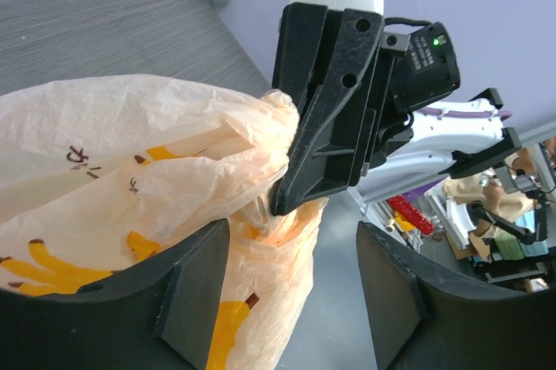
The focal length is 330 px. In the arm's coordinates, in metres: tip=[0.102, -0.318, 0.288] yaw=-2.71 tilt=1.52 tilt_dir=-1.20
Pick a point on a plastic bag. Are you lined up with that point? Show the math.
Plastic bag: at (118, 159)
Spot straight below the gripper: (68, 324)
Offset right in the image ~ -0.064 m, ignoring height (the point only appears right of the landing spot because of the viewpoint)
Offset up in the image ~ 0.025 m
Image right, in the arm's axes = (cos(yaw), sin(yaw)) = (cos(-2.71), sin(-2.71)) = (-0.908, -0.418)
Image up, in the arm's axes = (-sin(yaw), cos(yaw)) = (0.418, -0.908)
Move = offset right * image right + offset up * image up = -0.064 * (-0.908, -0.418) + 0.025 * (0.418, -0.908) = (0.069, 0.004) m
Goal = tip + move = (0.102, -0.318) + (0.069, 0.004) = (0.171, -0.314) m
Length of the move = sqrt(0.069**2 + 0.004**2) = 0.069 m
Lined up (within 0.02 m)? 0.069 >= 0.02, so no
